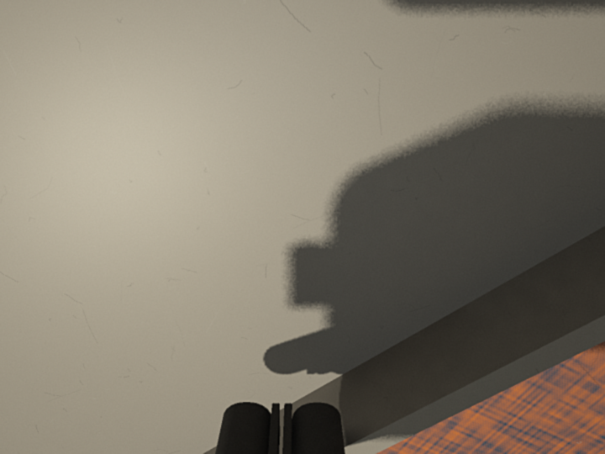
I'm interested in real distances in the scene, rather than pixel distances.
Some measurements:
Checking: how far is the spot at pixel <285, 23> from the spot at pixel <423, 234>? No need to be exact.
5cm

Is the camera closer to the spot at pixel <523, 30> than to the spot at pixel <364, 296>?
yes

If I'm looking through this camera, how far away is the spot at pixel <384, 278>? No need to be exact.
9cm

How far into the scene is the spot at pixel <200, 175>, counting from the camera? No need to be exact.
7cm

